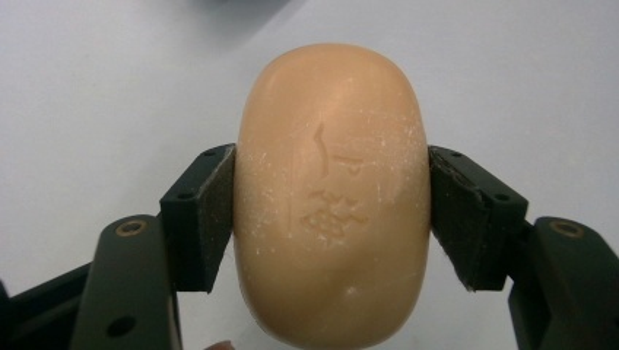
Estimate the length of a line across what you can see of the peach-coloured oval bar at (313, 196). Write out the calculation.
Actual size: about 5.8 cm
Opposite edges: (234, 196), (428, 196)
Apparent size = 428 - 234 = 194 px
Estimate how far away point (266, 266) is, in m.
0.085
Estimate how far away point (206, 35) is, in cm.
21.3
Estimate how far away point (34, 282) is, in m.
0.179
